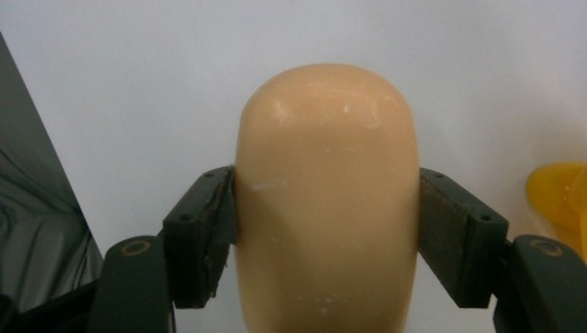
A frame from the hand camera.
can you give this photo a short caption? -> gripper holding a smooth, rounded item
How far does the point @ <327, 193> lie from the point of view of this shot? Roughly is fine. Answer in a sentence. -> I'd estimate 8 centimeters.
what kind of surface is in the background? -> a plain white surface
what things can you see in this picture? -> a smooth tan rounded object between two black gripper fingers, part of something yellow at the right, and some dark grey fabric at the left.
